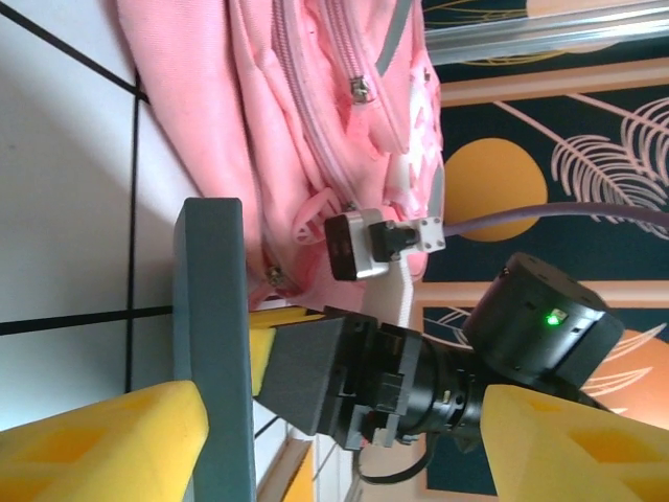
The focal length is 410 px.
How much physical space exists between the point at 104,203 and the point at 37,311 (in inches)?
1.98

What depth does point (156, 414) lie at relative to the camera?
0.075 m

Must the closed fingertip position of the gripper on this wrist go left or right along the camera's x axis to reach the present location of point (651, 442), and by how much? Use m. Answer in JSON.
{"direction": "right", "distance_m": 0.050}

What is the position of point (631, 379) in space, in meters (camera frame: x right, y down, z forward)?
(0.452, 0.190, 0.618)

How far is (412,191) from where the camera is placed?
13.28 inches

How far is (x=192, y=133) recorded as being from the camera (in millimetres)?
192

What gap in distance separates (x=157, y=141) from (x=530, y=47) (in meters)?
0.709

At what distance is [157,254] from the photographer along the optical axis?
0.654 feet

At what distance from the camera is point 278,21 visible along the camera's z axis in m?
0.174

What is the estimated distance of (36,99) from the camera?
0.139m

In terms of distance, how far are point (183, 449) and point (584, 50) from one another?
0.838 m

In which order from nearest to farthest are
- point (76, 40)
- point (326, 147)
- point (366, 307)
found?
point (76, 40) < point (326, 147) < point (366, 307)

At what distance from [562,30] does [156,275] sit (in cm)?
75.7

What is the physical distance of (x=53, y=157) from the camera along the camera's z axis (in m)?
0.146

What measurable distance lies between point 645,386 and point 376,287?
0.595 meters

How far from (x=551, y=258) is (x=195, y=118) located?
2.122 feet

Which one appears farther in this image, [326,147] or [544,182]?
[544,182]

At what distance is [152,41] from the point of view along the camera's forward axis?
0.547ft

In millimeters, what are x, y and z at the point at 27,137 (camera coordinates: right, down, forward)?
(-102, -39, 136)

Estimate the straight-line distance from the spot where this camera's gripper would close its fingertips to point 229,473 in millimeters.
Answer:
33

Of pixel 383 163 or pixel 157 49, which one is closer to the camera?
pixel 157 49

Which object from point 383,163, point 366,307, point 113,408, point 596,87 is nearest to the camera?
point 113,408

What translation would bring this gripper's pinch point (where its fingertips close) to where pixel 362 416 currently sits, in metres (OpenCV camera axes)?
(0.014, 0.049, 0.117)

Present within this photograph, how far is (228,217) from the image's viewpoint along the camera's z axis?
0.106m

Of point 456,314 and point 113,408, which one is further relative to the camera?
point 456,314

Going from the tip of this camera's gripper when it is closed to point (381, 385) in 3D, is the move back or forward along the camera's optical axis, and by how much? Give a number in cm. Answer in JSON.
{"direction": "forward", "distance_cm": 10.7}

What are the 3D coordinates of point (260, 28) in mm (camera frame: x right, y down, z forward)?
(-30, -93, 170)
